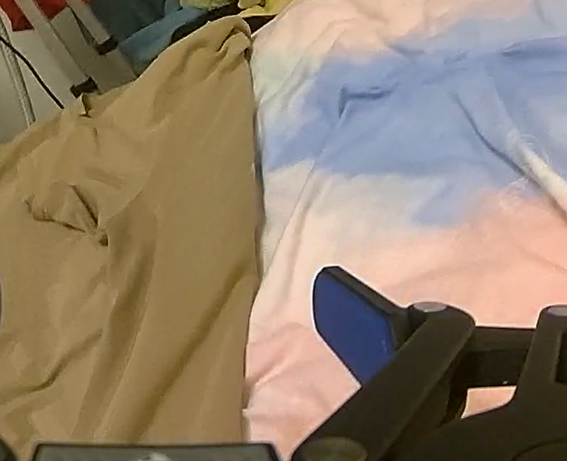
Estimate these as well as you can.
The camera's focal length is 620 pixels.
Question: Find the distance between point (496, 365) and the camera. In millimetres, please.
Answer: Approximately 92 mm.

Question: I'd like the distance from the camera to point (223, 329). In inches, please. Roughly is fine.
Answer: Roughly 14 in from the viewpoint.

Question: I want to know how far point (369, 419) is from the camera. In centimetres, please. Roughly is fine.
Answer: Somewhere near 7 cm.

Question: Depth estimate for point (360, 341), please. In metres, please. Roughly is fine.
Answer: It's about 0.11 m away.

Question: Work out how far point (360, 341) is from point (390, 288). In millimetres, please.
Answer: Around 220 mm, point to point.

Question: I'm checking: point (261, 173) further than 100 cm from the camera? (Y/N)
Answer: N.

